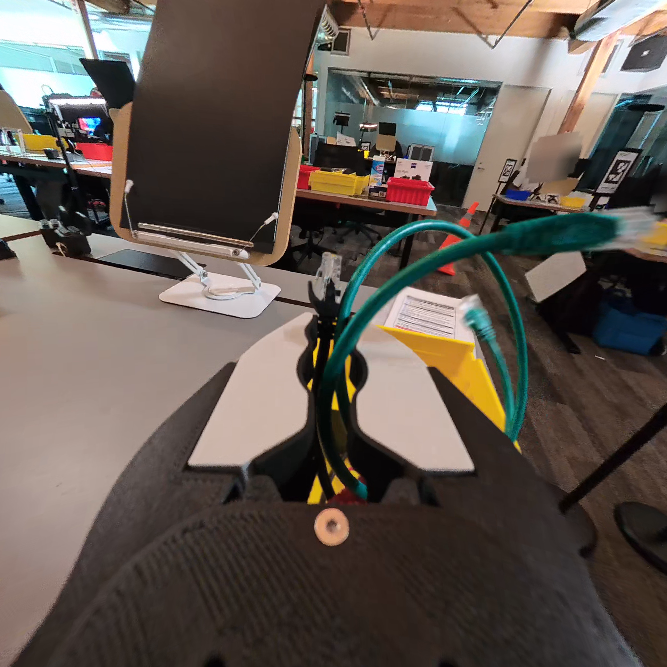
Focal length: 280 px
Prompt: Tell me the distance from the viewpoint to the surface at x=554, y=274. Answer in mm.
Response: 2171 millimetres

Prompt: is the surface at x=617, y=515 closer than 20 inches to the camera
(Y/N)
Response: N

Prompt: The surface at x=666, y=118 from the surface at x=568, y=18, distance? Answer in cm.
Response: 227.9 centimetres

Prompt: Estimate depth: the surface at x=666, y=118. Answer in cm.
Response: 418.6 centimetres

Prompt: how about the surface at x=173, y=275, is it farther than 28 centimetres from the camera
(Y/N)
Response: Y

